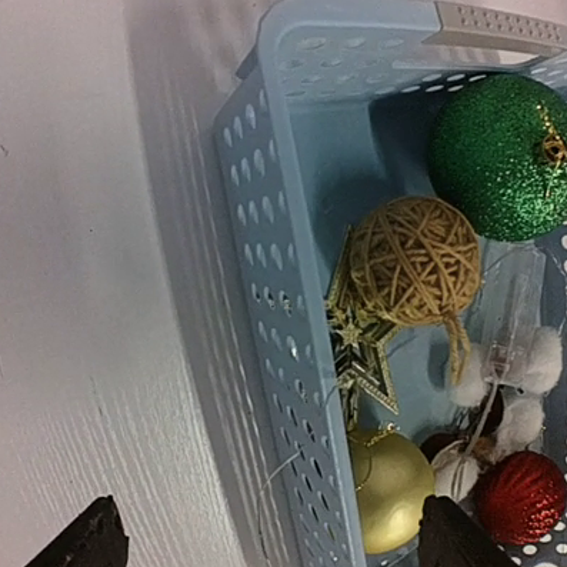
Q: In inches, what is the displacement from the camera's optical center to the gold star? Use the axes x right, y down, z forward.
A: 1.5, 1.3, 8.7
